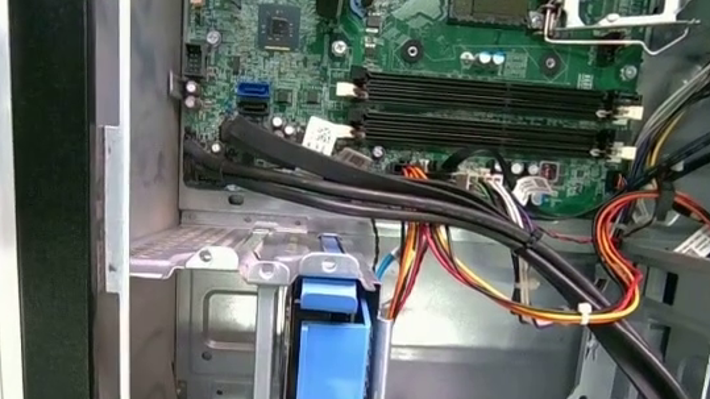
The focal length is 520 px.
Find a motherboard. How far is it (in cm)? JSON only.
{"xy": [414, 57], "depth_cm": 27.6}
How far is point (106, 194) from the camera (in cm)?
13.8
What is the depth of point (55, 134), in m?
0.129
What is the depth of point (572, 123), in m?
0.283
